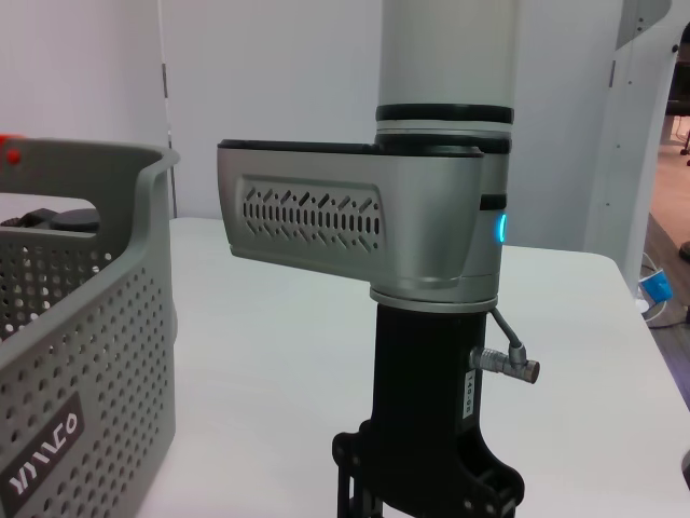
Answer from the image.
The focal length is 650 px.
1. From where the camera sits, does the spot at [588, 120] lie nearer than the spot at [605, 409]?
no
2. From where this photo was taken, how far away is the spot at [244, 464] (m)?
0.423 m
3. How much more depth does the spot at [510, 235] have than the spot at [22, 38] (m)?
0.348 m
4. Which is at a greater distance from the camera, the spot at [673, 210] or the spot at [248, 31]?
the spot at [673, 210]
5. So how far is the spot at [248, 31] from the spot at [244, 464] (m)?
0.589 m
